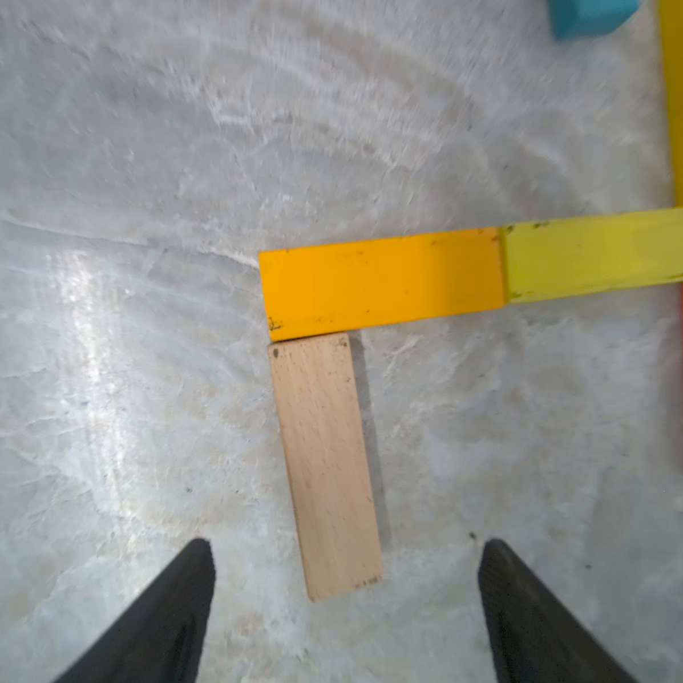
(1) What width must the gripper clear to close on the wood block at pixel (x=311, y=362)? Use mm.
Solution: Something like 29 millimeters.
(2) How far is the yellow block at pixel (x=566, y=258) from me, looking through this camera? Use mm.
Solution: About 149 millimeters from the camera.
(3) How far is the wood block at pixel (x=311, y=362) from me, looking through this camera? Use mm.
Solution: It's 136 millimeters away.
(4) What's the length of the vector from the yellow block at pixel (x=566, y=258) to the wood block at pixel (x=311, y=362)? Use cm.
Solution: 10.6 centimeters
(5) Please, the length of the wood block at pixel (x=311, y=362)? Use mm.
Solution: Roughly 89 millimeters at its longest.
